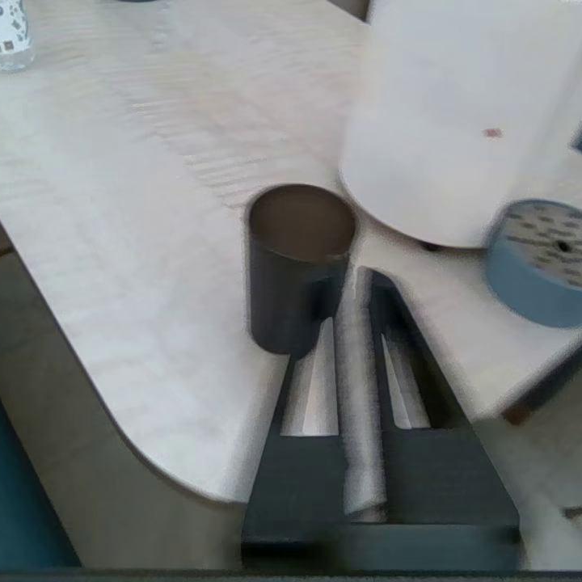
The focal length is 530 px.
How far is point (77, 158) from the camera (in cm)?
55.7
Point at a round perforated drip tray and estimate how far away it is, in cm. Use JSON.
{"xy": [553, 262], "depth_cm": 46.0}
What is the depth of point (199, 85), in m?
0.700
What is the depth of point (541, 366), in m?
0.453
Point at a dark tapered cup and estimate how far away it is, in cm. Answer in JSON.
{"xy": [294, 266], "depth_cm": 33.7}
